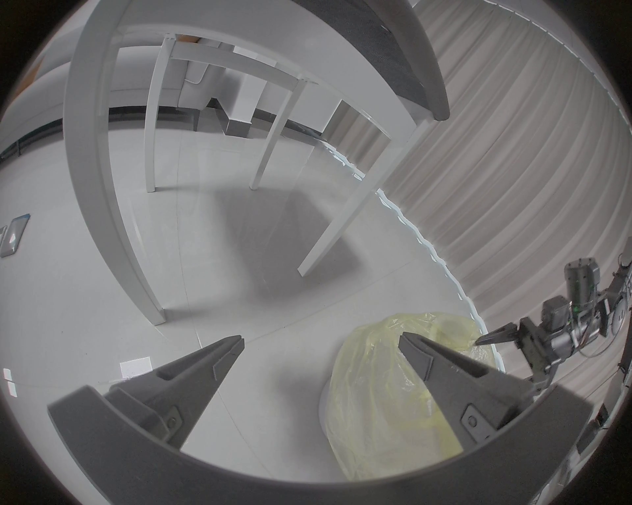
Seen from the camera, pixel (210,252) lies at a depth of 34.2 cm.
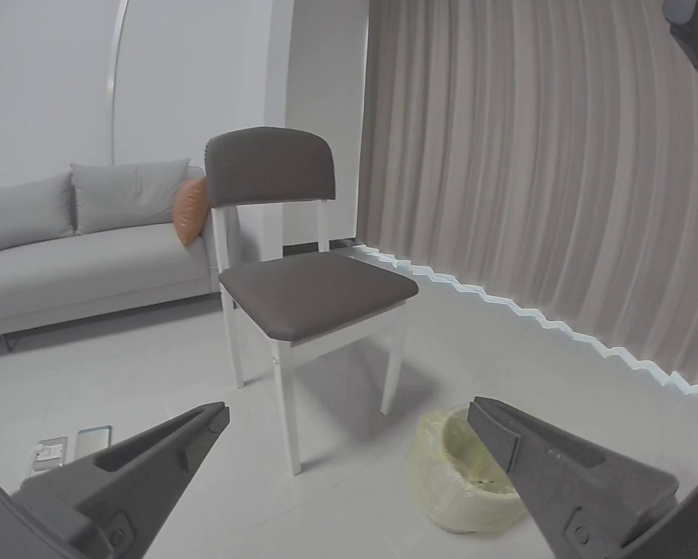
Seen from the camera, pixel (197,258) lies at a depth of 107.3 cm.
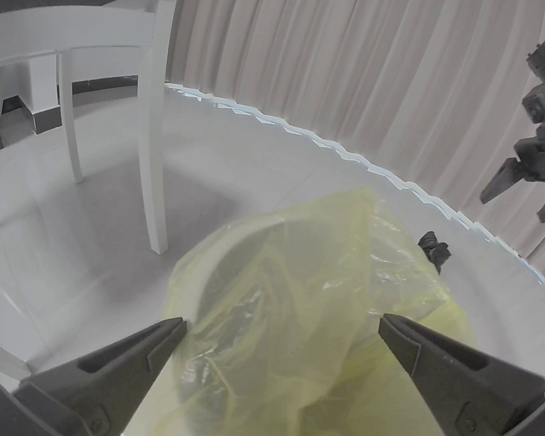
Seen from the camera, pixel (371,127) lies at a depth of 114.6 cm.
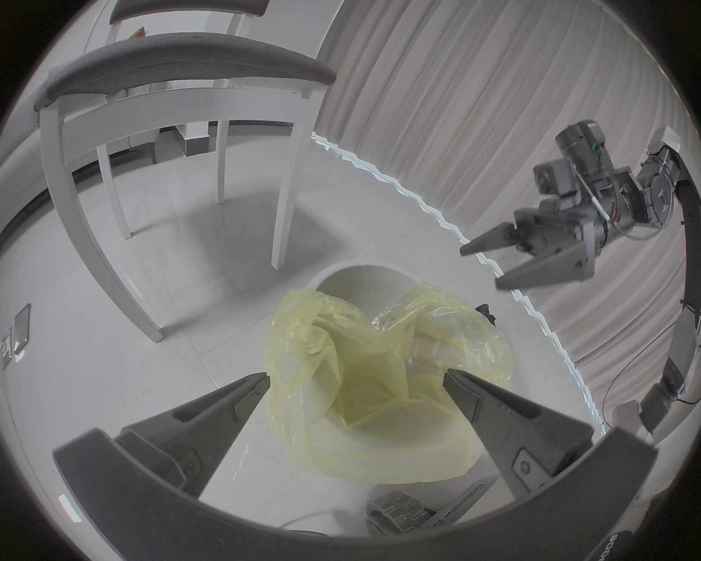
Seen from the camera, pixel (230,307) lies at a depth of 37.6 cm.
